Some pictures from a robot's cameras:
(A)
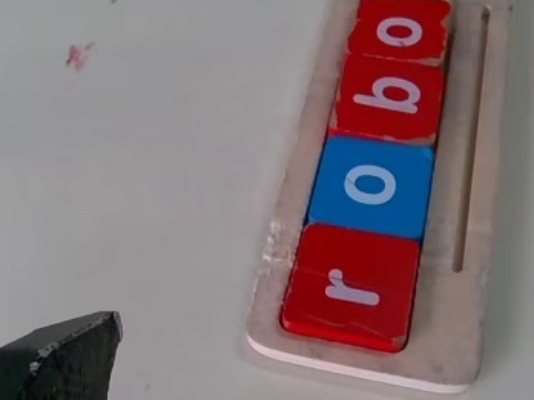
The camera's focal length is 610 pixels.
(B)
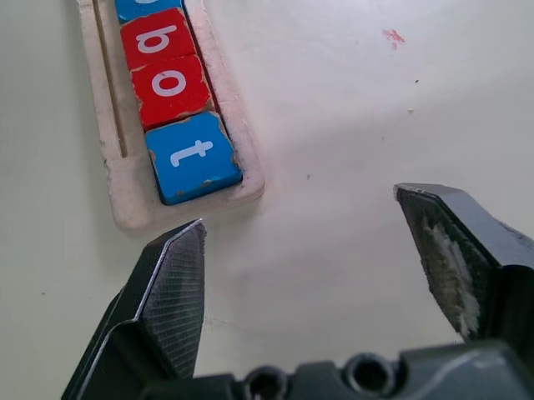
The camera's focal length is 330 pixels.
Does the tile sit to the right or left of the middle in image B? Left
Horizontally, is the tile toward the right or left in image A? Right
